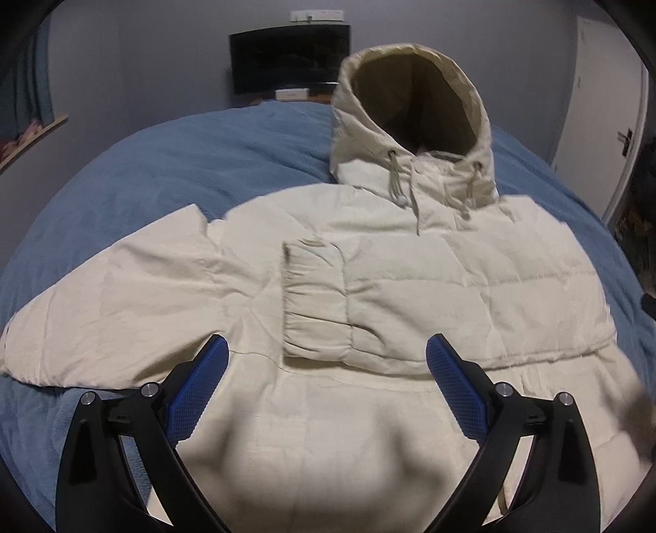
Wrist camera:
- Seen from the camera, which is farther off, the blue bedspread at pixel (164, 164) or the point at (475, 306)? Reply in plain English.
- Looks like the blue bedspread at pixel (164, 164).
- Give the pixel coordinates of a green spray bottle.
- I can't answer that: there isn't a green spray bottle in the photo.
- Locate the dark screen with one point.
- (291, 58)
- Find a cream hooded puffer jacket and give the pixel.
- (410, 287)
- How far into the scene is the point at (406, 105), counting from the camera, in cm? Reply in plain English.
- Close to 37.4 centimetres.
